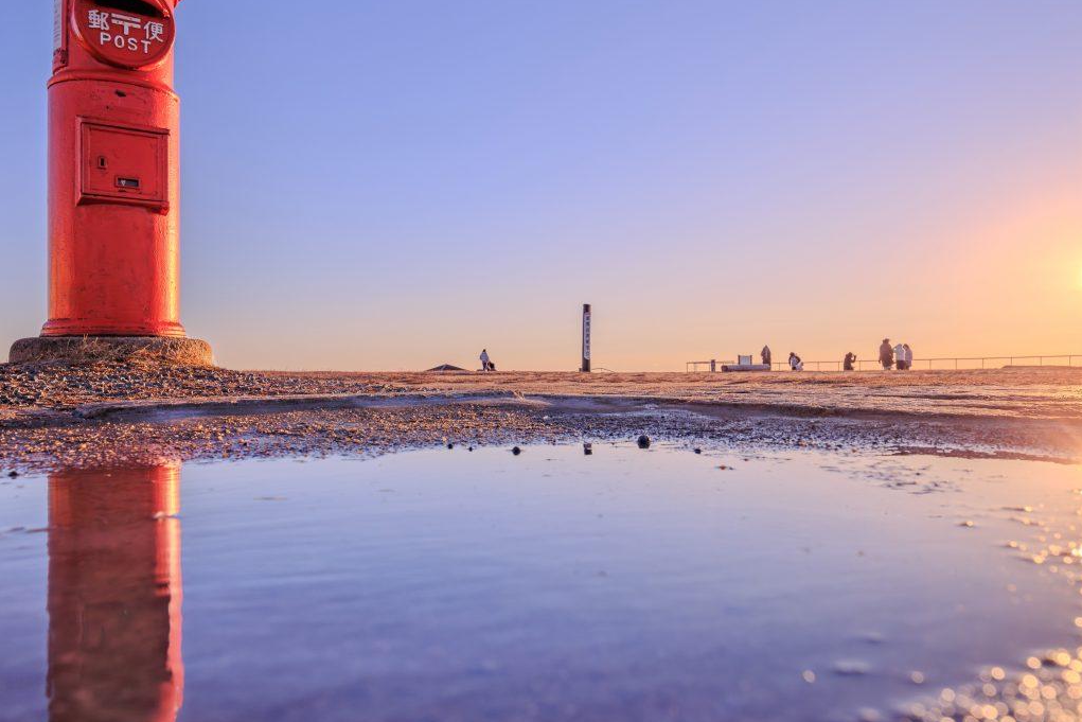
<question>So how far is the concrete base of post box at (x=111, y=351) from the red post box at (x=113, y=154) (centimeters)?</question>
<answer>Around 64.1 cm.</answer>
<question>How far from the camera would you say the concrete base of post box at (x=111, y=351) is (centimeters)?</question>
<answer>Around 308.3 cm.</answer>
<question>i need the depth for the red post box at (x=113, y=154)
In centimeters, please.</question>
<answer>Around 312.7 cm.</answer>
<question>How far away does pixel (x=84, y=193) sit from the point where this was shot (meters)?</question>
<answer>Around 3.085 m.</answer>
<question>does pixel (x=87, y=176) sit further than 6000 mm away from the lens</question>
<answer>No.</answer>
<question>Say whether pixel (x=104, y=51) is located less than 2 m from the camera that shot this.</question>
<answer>No.</answer>
